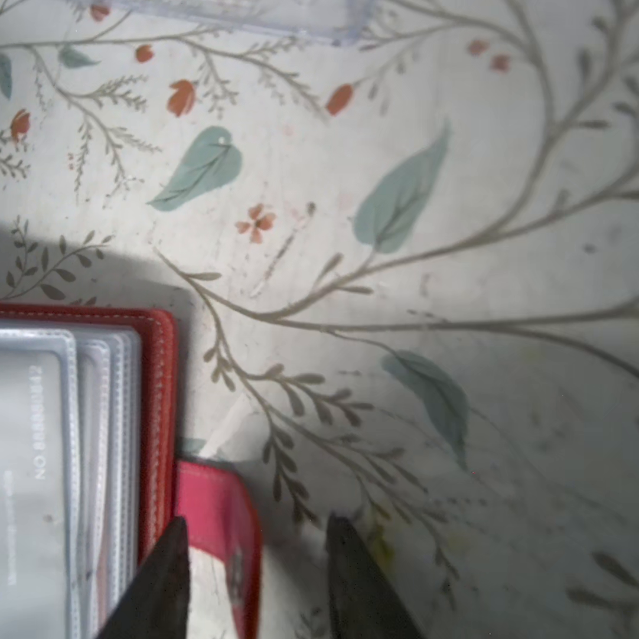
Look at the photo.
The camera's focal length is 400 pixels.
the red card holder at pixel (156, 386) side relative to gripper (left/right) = Left
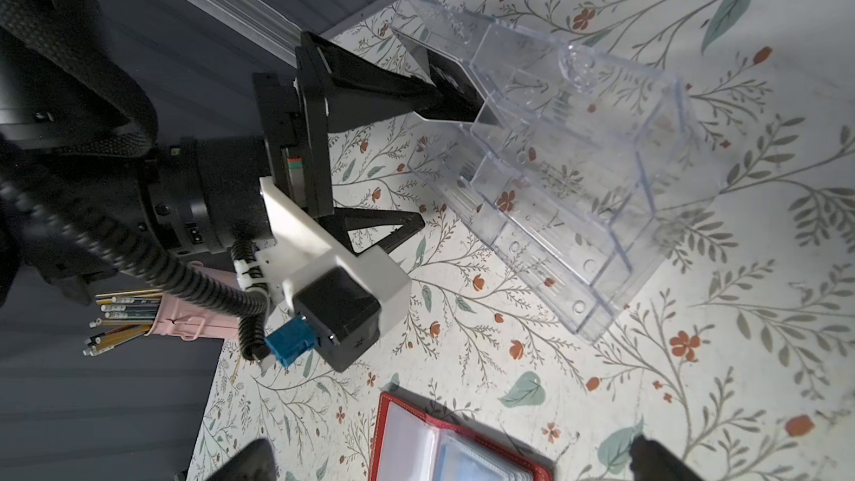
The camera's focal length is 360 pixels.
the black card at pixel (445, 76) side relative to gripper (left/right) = Left
